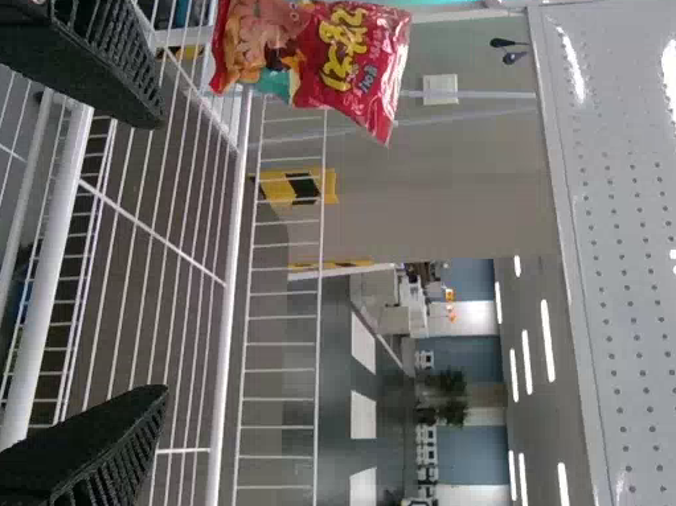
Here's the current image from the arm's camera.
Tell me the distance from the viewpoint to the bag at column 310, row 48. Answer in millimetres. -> 548
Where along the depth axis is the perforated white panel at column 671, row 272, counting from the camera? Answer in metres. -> 0.476
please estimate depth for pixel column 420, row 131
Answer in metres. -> 1.744
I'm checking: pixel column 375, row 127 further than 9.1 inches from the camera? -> Yes
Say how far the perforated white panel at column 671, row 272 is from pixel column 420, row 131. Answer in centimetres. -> 134.0
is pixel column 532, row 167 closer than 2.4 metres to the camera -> Yes
